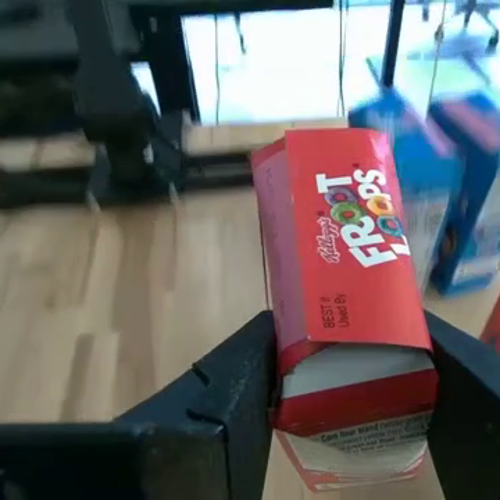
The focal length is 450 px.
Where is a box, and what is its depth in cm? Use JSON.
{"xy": [359, 375], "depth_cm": 8.5}
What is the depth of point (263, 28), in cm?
318.9
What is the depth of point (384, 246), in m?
0.094
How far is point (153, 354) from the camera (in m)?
0.461
